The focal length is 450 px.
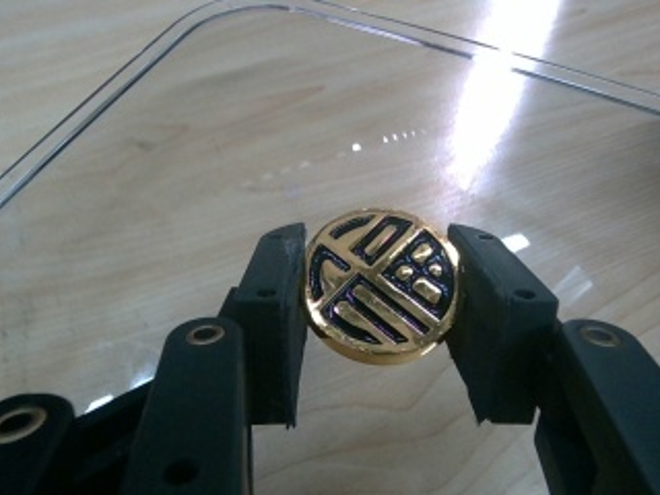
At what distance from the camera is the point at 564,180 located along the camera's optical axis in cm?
19.8

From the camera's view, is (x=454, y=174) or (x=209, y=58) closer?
(x=454, y=174)

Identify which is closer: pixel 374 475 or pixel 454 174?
pixel 374 475

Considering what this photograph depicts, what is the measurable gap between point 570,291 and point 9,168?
252 mm

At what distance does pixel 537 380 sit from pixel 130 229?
6.59 inches

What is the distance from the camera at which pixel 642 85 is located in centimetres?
23.1

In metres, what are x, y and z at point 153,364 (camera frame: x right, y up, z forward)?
(-0.062, -0.041, 0.158)

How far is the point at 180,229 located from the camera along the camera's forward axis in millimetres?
189

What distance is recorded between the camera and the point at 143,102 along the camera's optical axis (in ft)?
0.765

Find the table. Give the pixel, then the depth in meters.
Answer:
[21,62], 0.255 meters

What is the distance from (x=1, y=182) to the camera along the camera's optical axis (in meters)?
0.206

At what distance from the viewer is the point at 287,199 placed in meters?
0.196

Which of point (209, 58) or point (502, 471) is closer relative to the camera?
point (502, 471)

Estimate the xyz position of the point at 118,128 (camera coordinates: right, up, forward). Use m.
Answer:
(-0.105, 0.059, 0.223)

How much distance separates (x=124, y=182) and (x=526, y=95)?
0.663 feet

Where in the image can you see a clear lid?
(207, 133)

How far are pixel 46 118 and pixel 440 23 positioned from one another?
224 mm

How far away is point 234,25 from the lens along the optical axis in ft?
0.883

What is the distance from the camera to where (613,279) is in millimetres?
171
